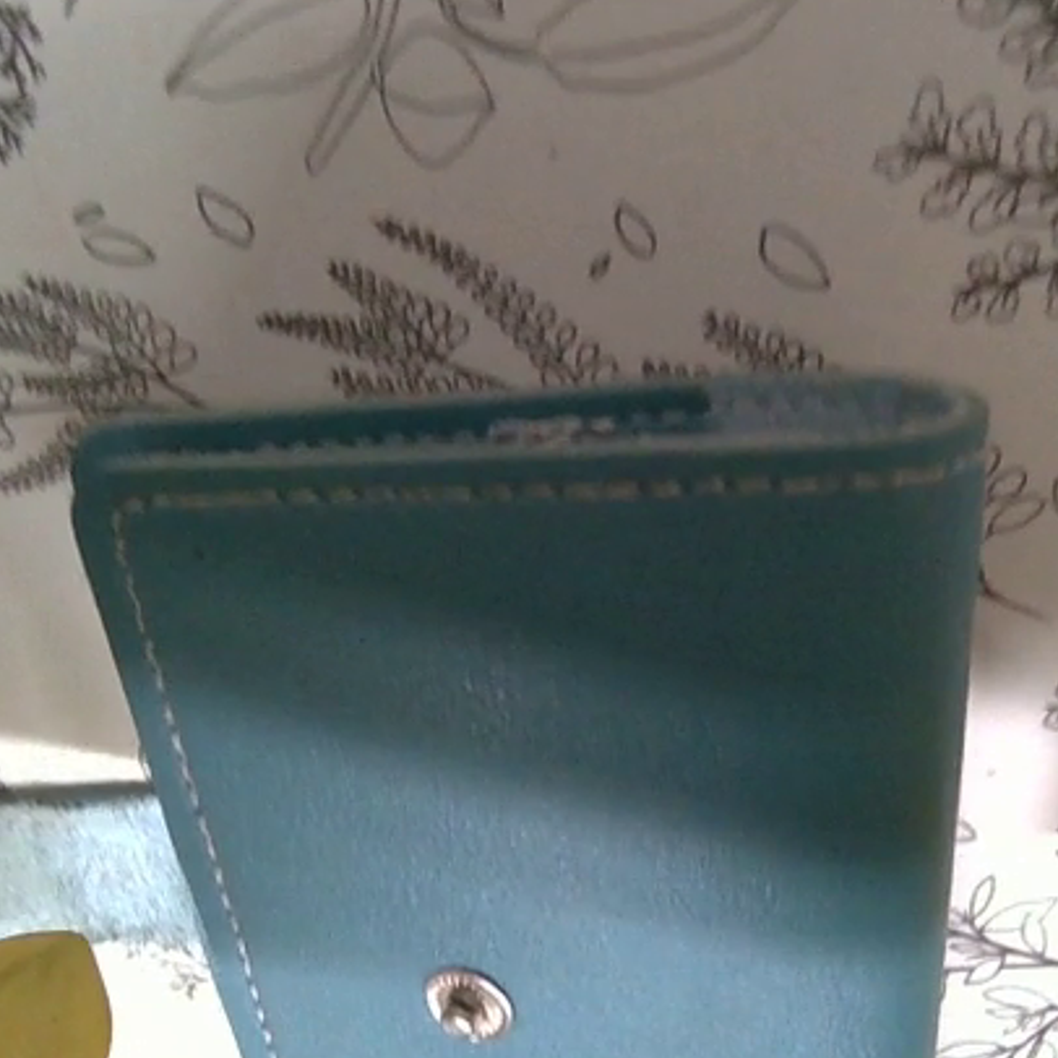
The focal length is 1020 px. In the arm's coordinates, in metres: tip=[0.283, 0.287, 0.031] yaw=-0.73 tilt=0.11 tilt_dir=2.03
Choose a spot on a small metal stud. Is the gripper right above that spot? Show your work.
Small metal stud: at (472, 1009)
Going straight down, the gripper lands at: (588, 973)
Error right in the picture ≈ -0.011 m
Error up in the picture ≈ -0.004 m
Picture right, in the arm's axes = (cos(yaw), sin(yaw)) = (cos(-0.73), sin(-0.73)) = (0.745, -0.667)
Picture up, in the arm's axes = (-sin(yaw), cos(yaw)) = (0.667, 0.745)
Move = error right × picture right + error up × picture up = -0.011 × (0.745, -0.667) + (-0.004) × (0.667, 0.745) = (-0.011, 0.004) m
Goal = tip + move = (0.283, 0.287) + (-0.011, 0.004) = (0.272, 0.291) m
Distance to move = √((-0.011)² + 0.004²) = 0.012 m
Lined up (within 0.02 m)? 0.012 < 0.02, so yes
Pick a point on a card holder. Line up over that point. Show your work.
Card holder: at (548, 704)
Going straight down, the gripper lands at: (588, 973)
Error right in the picture ≈ -0.003 m
Error up in the picture ≈ 0.030 m
Picture right, in the arm's axes = (cos(yaw), sin(yaw)) = (cos(-0.73), sin(-0.73)) = (0.745, -0.667)
Picture up, in the arm's axes = (-sin(yaw), cos(yaw)) = (0.667, 0.745)
Move = error right × picture right + error up × picture up = -0.003 × (0.745, -0.667) + 0.030 × (0.667, 0.745) = (0.018, 0.024) m
Goal = tip + move = (0.283, 0.287) + (0.018, 0.024) = (0.301, 0.311) m
Distance to move = √(0.018² + 0.024²) = 0.030 m
Already lined up (within 0.02 m)? 0.030 ≥ 0.02, so no
